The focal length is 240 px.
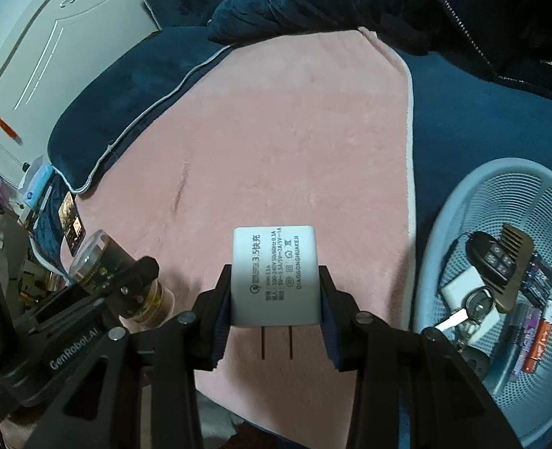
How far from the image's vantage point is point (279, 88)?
370mm

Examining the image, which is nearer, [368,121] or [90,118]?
[368,121]

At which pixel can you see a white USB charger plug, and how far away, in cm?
(274, 275), 10.4 cm

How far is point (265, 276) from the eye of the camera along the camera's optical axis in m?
0.104

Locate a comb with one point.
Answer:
(520,264)

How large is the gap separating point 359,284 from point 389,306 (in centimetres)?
3.5

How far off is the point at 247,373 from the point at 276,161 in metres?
0.243

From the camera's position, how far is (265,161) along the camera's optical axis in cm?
29.6

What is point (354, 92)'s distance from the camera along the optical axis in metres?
0.315

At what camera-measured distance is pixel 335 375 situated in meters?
0.173

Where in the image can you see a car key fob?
(493,258)

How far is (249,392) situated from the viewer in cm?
18.8

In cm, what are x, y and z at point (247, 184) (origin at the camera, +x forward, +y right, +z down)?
(28.7, -3.5, -4.9)

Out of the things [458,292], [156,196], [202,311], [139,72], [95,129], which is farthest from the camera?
[139,72]

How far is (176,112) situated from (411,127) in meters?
0.433

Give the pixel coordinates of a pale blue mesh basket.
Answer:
(480, 217)

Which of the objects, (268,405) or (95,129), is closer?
(268,405)

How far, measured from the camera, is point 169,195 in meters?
0.313

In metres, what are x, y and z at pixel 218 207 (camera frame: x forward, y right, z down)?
(0.283, -0.069, -0.021)

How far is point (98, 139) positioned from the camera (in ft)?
1.213

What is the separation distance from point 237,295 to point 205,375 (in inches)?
6.91
